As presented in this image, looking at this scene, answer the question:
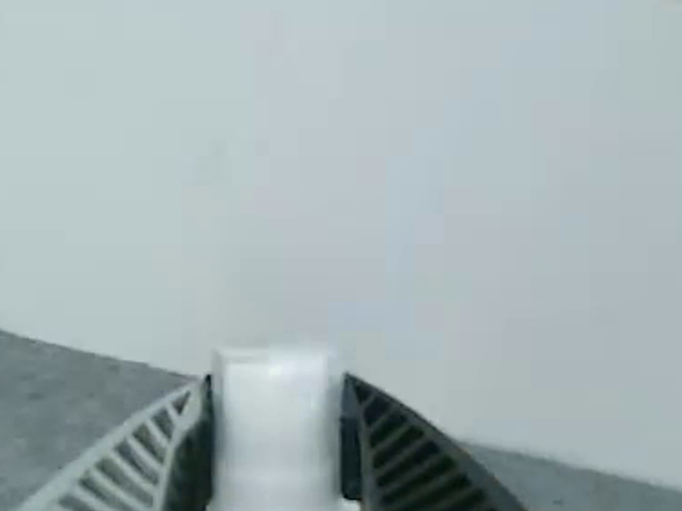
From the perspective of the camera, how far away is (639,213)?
51.0 centimetres

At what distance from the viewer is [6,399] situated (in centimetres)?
50.4

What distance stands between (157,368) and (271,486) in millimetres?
467

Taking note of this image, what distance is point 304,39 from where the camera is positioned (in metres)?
0.46

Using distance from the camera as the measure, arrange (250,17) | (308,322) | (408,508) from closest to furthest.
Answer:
(408,508), (250,17), (308,322)

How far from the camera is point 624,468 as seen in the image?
627mm

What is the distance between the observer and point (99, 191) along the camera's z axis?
51.8 centimetres

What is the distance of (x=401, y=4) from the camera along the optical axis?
447 mm

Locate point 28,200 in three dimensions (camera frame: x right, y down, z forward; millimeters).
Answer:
(-200, -35, 523)

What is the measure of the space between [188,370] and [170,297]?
0.210 feet

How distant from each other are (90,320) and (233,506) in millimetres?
475

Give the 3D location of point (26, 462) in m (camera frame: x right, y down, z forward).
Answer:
(-0.183, 0.121, 0.473)

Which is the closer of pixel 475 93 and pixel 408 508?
pixel 408 508

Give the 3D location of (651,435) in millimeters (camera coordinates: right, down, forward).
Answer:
(229, 133, 607)

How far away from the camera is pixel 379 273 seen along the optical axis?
1.777 ft

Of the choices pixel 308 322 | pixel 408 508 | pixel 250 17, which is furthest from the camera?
pixel 308 322

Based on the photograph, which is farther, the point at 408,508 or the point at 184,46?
the point at 184,46

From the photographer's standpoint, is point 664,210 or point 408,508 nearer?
point 408,508

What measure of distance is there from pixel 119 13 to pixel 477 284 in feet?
0.91

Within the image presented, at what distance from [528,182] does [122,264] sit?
268mm

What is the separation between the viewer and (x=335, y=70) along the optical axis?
1.539 feet

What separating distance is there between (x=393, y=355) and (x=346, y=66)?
0.21 metres

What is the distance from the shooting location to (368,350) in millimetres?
576
